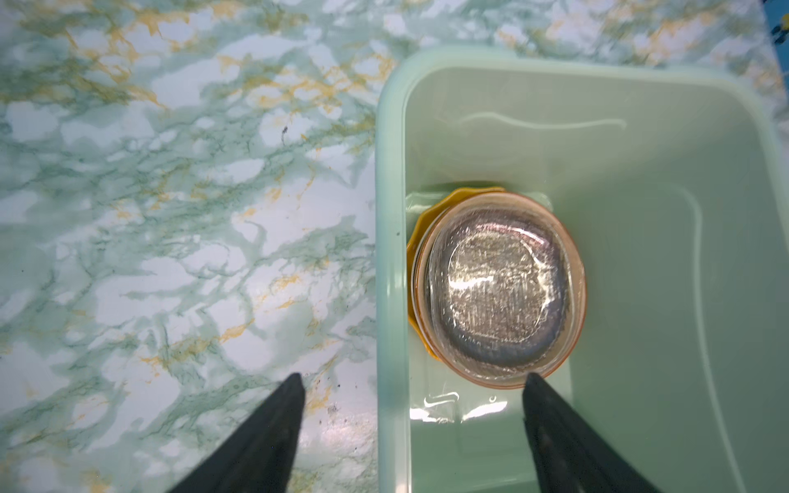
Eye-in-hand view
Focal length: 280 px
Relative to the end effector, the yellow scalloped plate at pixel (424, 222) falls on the right.
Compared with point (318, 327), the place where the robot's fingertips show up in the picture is lower.
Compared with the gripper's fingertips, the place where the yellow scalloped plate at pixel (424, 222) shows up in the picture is higher.
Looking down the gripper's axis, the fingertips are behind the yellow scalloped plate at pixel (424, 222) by 7.9 in.
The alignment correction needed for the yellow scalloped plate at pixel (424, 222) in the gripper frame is 0.7 in to the right and 1.4 in down.
